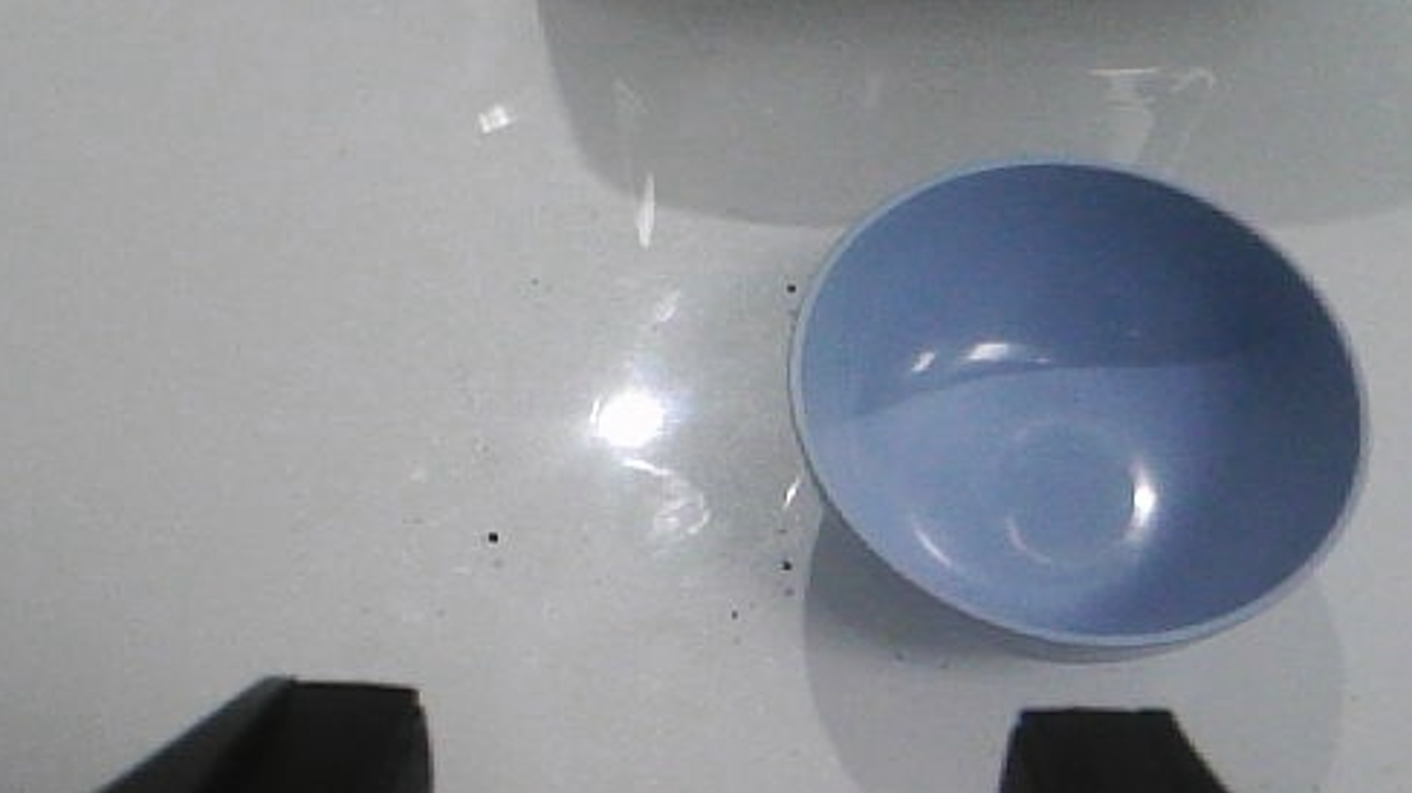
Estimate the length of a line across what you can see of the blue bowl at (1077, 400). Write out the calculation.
True span ≈ 13.2 cm
Opposite edges: (809, 303), (1345, 504)
Apparent span = √((1345 − 809)² + (504 − 303)²) = 572 px
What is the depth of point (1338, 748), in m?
0.351
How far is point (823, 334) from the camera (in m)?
0.357
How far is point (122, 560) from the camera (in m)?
0.373
